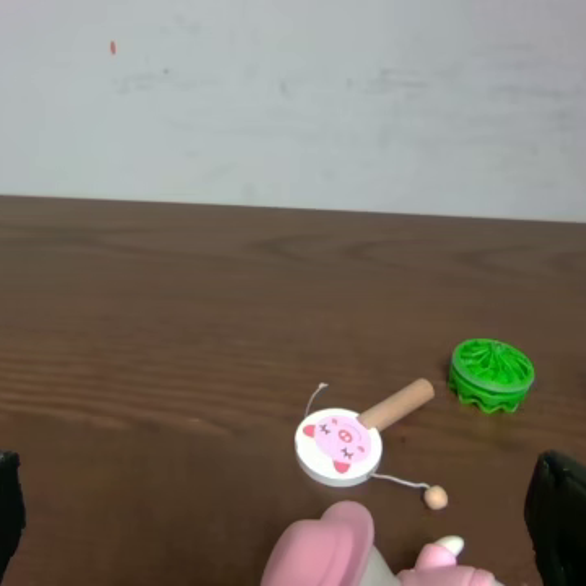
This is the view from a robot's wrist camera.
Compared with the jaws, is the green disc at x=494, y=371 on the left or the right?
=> right
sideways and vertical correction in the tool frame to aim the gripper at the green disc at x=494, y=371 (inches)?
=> 5.7 inches right and 4.9 inches down
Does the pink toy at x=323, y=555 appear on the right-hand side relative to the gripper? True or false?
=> true
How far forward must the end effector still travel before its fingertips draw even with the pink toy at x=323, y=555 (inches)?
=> 2.6 inches
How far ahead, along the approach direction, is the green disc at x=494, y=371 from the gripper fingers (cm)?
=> 21.5 centimeters
